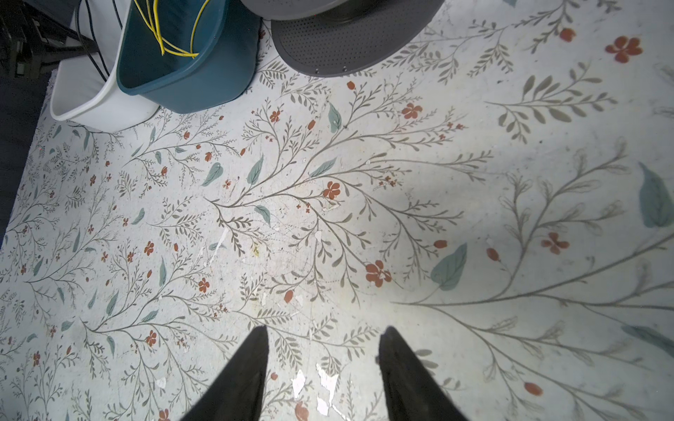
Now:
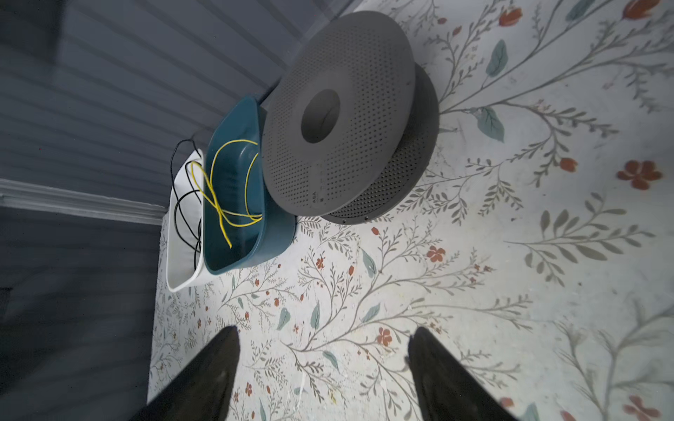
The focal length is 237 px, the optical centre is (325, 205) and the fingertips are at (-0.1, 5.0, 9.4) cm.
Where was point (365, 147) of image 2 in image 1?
out of view
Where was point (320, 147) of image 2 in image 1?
out of view
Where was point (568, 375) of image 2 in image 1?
[504, 219]
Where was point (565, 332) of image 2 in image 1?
[513, 182]
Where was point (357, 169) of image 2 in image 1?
out of view
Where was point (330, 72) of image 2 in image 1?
out of view
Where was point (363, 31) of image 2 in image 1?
out of view
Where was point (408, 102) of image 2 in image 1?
out of view
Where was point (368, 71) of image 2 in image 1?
out of view
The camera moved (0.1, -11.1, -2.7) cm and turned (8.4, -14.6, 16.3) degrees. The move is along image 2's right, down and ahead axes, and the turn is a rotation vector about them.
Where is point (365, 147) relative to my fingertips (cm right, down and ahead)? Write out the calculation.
Match in image 1: out of view, so can't triangulate
Depth ~ 20.1 cm
Right of the camera ~ 3.4 cm
Down from the camera ~ -4.6 cm
From the fingertips = (right, down, depth) - fingertips = (3.4, -4.6, 20.1) - (-0.1, 5.0, 9.4) = (3.5, -9.6, 10.7) cm
Would the fingertips close on that exact spot? no
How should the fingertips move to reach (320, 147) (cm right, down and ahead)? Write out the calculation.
Match in image 1: out of view, so can't triangulate
Depth ~ 23.9 cm
Right of the camera ~ -0.5 cm
Down from the camera ~ -5.5 cm
From the fingertips = (right, down, depth) - fingertips = (-0.5, -5.5, 23.9) - (-0.1, 5.0, 9.4) = (-0.4, -10.5, 14.5) cm
Would the fingertips close on that exact spot? no
